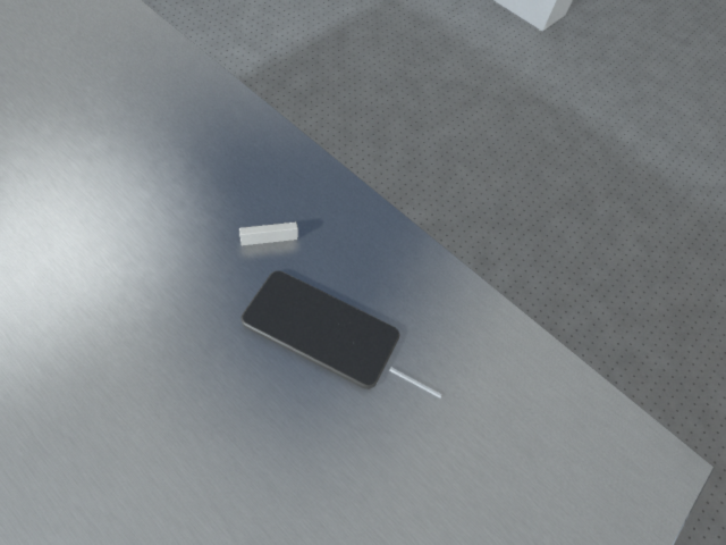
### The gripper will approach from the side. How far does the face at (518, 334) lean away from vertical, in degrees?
90 degrees

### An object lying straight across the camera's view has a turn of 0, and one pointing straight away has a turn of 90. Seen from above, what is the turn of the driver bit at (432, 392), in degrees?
28 degrees

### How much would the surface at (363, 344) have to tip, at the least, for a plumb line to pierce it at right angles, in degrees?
0 degrees

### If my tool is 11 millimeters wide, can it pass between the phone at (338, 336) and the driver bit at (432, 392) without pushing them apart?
No

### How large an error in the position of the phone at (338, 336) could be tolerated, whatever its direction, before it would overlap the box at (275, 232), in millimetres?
40 millimeters

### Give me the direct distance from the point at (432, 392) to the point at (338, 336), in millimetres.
107 millimeters

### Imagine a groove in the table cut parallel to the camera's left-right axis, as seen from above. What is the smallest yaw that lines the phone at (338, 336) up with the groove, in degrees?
26 degrees

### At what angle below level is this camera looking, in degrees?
58 degrees

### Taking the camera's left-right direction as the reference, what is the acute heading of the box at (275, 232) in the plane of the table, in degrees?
13 degrees

